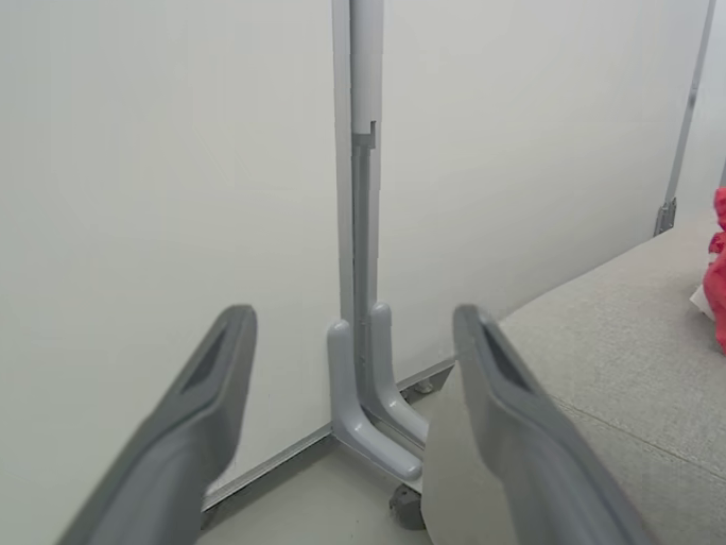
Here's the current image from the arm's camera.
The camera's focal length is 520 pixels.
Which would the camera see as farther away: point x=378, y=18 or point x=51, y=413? point x=378, y=18
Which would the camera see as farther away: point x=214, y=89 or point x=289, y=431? point x=289, y=431
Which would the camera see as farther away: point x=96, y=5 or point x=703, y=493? point x=96, y=5
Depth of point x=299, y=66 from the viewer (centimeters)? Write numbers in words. fifty-seven centimetres
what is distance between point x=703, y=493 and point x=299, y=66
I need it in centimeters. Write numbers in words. fifty-three centimetres
